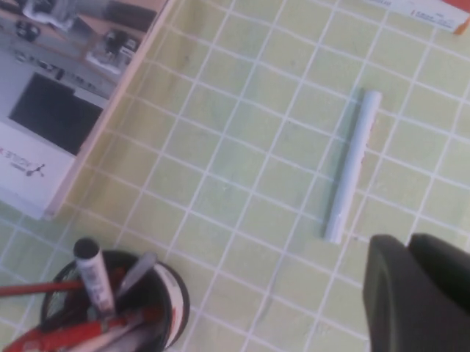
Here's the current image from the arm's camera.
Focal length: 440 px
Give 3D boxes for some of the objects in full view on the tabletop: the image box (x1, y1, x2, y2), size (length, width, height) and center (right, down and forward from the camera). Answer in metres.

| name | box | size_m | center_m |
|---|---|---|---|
| white marker | [73, 238, 115, 316] | [0.051, 0.016, 0.132] | [-0.089, 0.077, 0.336] |

